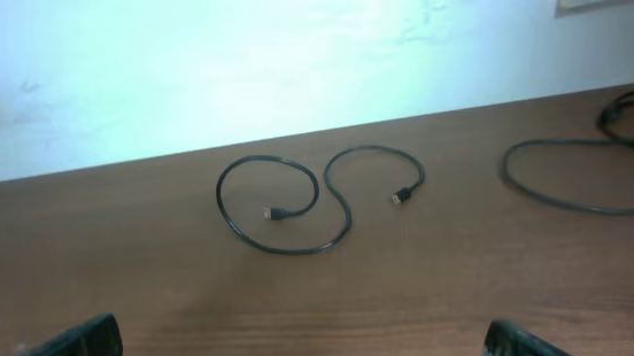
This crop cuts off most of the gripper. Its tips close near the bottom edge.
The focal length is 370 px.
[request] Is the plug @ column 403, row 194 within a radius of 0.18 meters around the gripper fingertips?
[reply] No.
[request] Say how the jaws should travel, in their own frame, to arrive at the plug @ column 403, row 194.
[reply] Right by 0.126 meters, down by 0.118 meters, forward by 0.376 meters.
